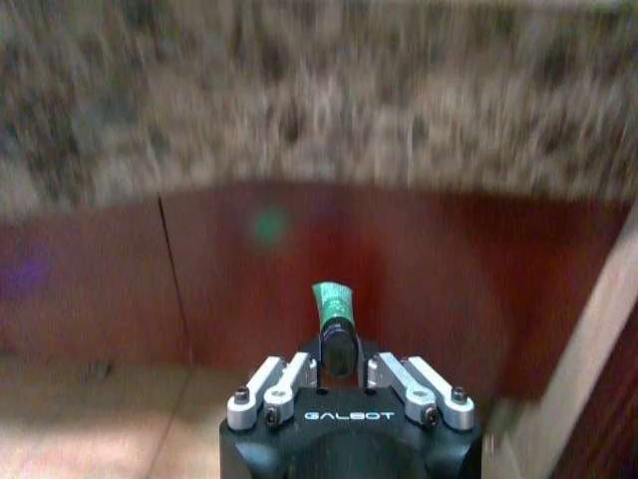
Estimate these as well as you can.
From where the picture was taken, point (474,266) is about 21.4 inches away.
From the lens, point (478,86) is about 15.5 inches away.
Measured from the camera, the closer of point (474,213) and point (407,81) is point (407,81).
